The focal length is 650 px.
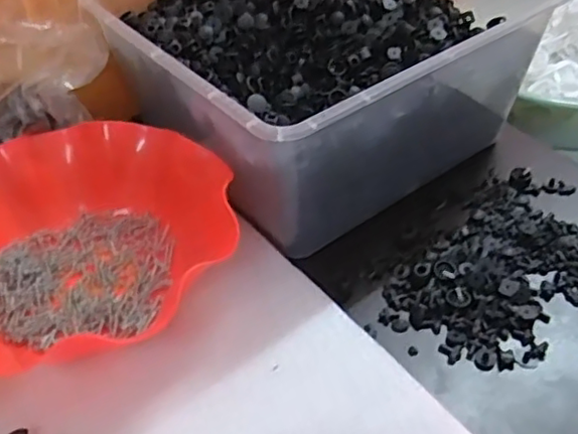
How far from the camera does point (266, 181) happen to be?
0.448 metres

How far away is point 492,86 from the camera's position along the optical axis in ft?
1.722

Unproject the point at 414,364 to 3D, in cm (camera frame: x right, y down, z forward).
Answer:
(8.2, 9.6, 42.9)

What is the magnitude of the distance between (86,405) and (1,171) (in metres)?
0.201

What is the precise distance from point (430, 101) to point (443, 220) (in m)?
0.105

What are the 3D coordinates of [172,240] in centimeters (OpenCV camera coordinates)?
(-8.9, 1.8, 49.2)

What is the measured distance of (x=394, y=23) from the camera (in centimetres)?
56.8

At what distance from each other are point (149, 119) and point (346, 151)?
25.3 cm

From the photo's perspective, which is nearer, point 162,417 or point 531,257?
point 162,417

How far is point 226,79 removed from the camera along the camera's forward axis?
1.713 feet

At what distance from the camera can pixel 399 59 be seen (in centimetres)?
53.9

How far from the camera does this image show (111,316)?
1.453 ft

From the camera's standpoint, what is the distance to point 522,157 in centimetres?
56.7

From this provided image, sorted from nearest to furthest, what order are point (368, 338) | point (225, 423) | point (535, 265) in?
point (225, 423), point (368, 338), point (535, 265)

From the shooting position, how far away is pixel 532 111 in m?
0.696

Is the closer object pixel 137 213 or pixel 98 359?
pixel 98 359

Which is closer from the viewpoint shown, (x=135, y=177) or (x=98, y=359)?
(x=98, y=359)

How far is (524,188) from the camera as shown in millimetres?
547

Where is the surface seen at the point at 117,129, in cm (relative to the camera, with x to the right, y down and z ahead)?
(-14.0, -7.1, 52.0)

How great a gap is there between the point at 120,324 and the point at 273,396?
0.380 feet

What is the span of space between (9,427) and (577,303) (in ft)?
1.252

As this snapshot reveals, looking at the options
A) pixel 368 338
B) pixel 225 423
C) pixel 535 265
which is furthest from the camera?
pixel 535 265

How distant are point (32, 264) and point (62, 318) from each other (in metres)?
0.064
